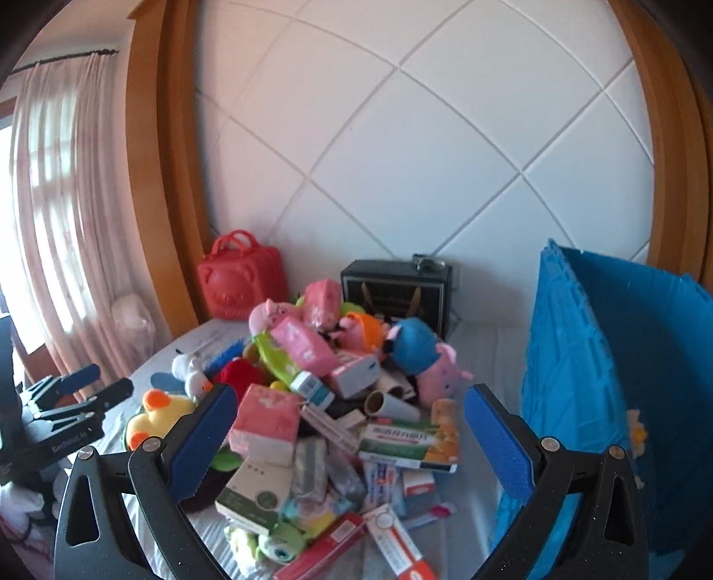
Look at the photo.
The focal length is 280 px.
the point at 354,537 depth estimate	263 millimeters
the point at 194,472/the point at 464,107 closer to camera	the point at 194,472
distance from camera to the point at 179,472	59 millimeters
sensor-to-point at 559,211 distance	535 millimeters
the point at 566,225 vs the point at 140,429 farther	the point at 566,225
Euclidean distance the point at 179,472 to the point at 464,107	783 millimeters
